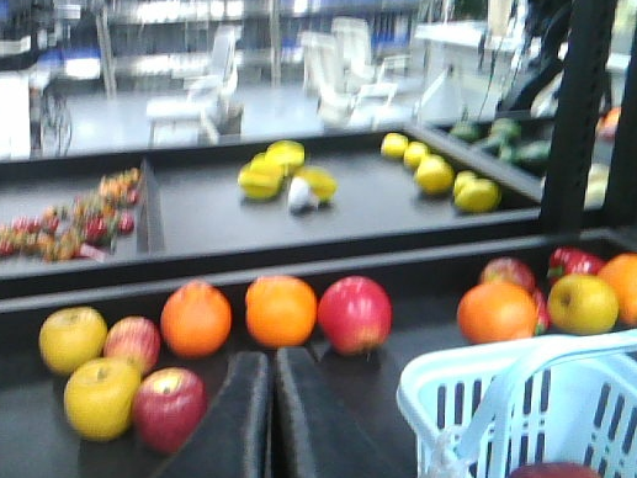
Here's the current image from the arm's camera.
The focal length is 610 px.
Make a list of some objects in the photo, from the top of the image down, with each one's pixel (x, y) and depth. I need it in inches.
green avocado: [465, 131]; 62.7 in
yellow apple: [394, 145]; 60.9 in
yellow apple: [415, 152]; 57.9 in
red apple: [513, 270]; 32.7 in
yellow apple: [578, 303]; 30.1 in
orange fruit: [281, 311]; 29.8 in
orange fruit: [498, 311]; 28.7 in
red apple: [355, 312]; 29.1 in
orange fruit: [196, 319]; 29.6 in
yellow apple: [69, 338]; 28.7 in
red apple: [137, 340]; 28.6 in
yellow apple: [99, 397]; 24.5 in
red apple: [168, 407]; 23.5 in

